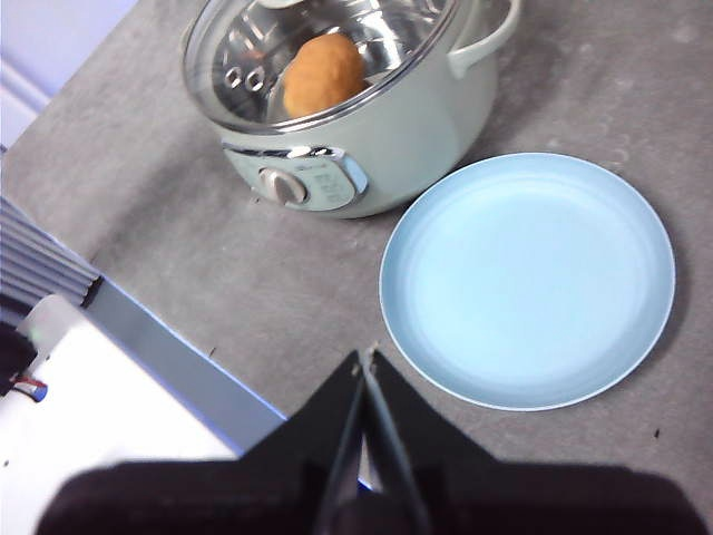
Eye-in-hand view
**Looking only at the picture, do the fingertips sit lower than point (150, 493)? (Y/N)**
N.

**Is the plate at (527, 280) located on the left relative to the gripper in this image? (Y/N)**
N

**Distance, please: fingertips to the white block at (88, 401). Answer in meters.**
Something like 0.445 m.

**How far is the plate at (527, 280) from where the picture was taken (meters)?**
The plate at (527, 280) sits about 0.372 m away.

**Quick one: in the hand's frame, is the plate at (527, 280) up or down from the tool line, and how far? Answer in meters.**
Move the gripper 0.072 m down.

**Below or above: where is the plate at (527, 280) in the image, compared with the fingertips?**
In the image, the plate at (527, 280) is above the fingertips.

